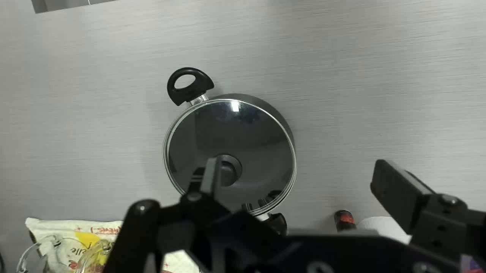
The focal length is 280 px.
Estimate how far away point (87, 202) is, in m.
0.748
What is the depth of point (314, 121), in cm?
57.1
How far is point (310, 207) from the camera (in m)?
0.642
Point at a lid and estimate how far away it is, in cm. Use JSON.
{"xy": [225, 128], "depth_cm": 50.4}
